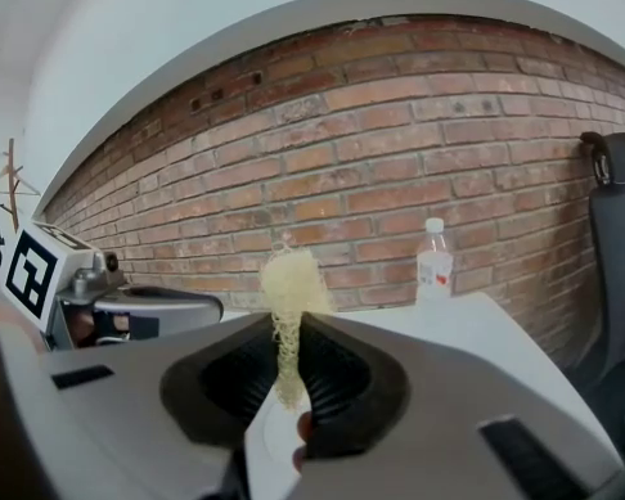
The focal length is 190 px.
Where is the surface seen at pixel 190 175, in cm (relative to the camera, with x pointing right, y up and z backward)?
(-34.0, 20.3, -45.2)

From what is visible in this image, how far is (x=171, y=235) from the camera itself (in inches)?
20.79

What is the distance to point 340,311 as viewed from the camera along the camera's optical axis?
510mm

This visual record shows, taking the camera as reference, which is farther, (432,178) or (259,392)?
(432,178)

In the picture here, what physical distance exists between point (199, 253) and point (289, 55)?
1.946 feet

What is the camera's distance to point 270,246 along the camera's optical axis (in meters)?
0.48

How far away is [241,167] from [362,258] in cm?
36.5

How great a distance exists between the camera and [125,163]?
1.569 feet

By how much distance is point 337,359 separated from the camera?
81mm

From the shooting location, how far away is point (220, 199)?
0.46 meters

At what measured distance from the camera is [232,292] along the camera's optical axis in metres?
0.55

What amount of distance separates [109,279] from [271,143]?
40.1cm

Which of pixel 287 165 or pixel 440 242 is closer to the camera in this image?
pixel 440 242

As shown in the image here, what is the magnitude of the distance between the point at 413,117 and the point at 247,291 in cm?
59.9

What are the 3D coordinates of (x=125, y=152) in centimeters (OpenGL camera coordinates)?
(-68.9, 33.9, -46.3)

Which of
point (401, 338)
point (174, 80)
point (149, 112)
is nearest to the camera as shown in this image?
point (401, 338)

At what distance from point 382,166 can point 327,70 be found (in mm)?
253

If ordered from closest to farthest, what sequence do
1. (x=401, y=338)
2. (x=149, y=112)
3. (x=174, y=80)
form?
(x=401, y=338)
(x=174, y=80)
(x=149, y=112)

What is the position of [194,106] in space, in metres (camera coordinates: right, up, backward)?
(-0.320, 0.391, -0.382)

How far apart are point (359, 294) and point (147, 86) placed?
0.76m

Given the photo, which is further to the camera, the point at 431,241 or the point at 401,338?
the point at 431,241

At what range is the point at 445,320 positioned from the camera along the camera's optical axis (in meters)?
0.39

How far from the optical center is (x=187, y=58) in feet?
0.79
